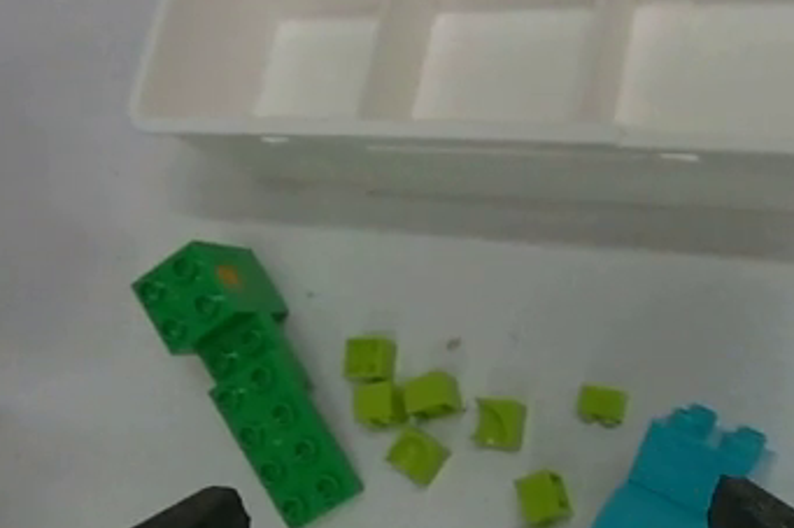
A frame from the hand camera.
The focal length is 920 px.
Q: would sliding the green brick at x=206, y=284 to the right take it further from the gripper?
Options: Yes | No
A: No
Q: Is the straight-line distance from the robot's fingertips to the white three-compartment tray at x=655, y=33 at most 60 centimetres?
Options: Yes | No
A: Yes
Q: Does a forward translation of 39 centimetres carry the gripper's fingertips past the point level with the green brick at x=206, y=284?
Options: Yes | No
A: Yes
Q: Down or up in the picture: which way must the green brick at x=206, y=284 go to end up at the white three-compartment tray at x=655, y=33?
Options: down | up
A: up
